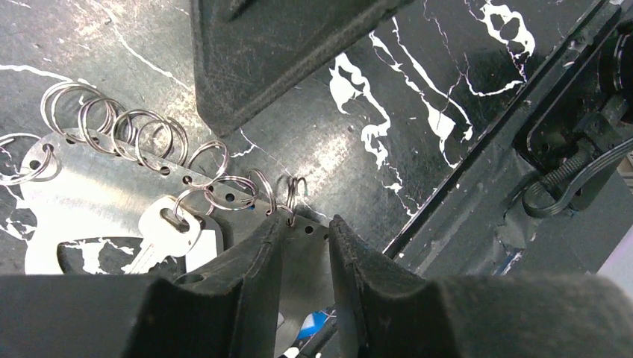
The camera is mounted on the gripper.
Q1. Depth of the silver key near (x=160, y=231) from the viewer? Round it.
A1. About 14 centimeters

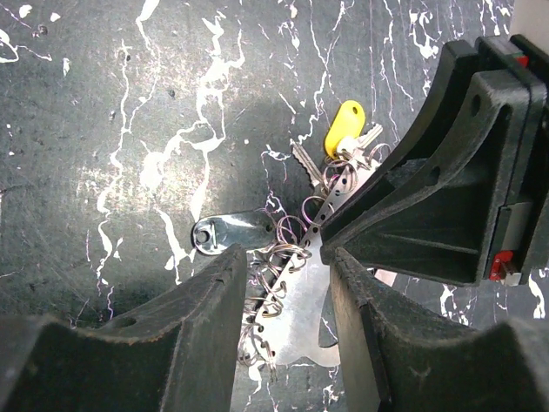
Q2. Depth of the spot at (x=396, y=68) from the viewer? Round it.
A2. About 30 centimeters

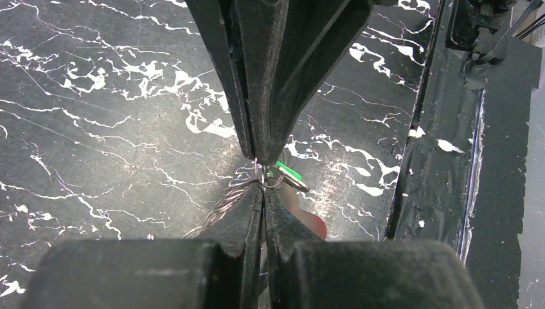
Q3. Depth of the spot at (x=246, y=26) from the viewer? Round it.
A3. About 8 centimeters

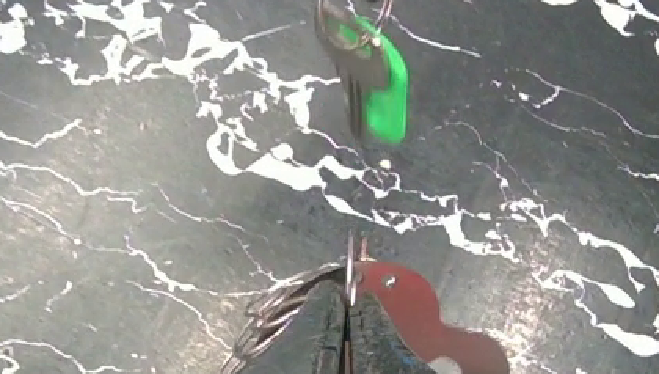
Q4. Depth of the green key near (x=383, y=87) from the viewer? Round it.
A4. About 17 centimeters

